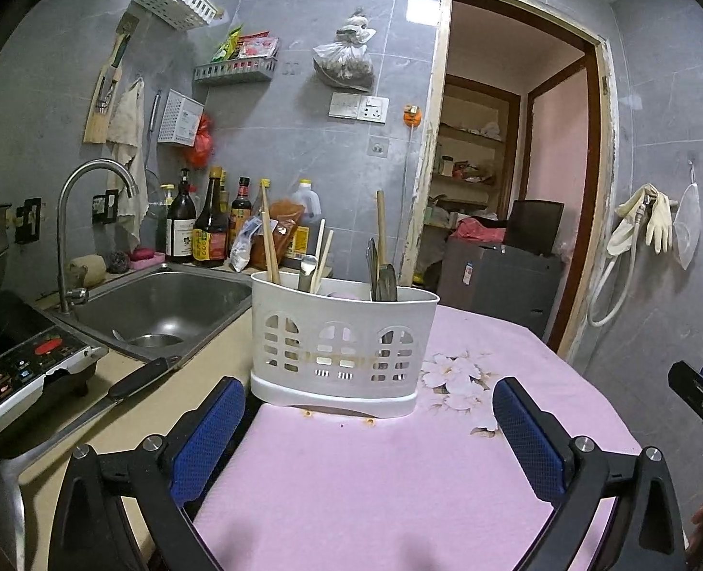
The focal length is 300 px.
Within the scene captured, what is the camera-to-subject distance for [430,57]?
713mm

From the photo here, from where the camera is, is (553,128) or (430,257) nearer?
(553,128)

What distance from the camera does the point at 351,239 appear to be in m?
0.89

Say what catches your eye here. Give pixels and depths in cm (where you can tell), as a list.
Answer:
- white slotted utensil holder (340, 347): 26.7 cm
- induction cooker (23, 361)
- tap (63, 220)
- pink cloth-covered table (389, 491): 19.2 cm
- steel sink (167, 308): 65.4 cm
- black-handled spatula (100, 404)

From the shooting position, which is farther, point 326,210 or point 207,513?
point 326,210

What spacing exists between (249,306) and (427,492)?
1.397ft

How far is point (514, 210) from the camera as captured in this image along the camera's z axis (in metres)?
1.60

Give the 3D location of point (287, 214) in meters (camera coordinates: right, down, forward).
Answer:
(-0.176, -0.194, 0.778)

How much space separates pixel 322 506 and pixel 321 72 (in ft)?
3.07

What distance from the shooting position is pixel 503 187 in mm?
1896

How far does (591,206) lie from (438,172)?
129.7 centimetres

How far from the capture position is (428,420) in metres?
0.29

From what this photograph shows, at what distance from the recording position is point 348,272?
91.2 cm

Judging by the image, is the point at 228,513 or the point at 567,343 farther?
the point at 567,343

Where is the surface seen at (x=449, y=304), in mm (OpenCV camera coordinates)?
(523, 99, 1518)

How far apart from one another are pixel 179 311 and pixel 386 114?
798 mm

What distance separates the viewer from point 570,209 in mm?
1166

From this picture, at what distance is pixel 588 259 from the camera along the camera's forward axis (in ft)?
2.79
